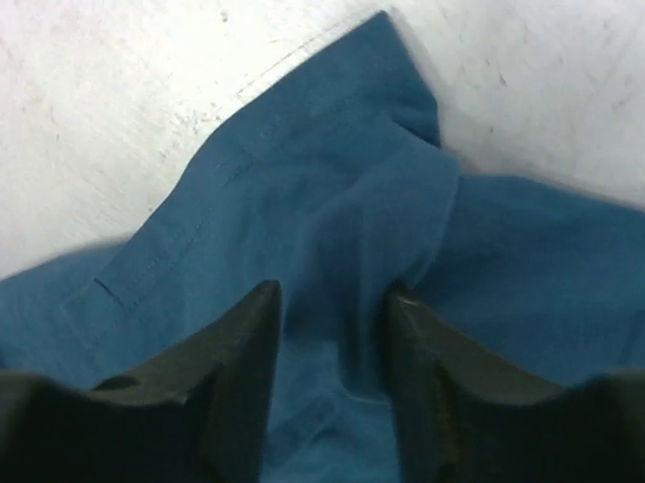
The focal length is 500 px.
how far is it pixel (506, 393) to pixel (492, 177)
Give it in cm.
11.7 centimeters.
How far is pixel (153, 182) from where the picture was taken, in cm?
20.7 centimeters.
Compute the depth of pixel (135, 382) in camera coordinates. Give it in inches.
3.0 inches.
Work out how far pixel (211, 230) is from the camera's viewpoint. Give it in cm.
19.9 centimeters.
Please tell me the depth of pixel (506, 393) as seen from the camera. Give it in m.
0.067 meters.
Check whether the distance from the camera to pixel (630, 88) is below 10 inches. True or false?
True.
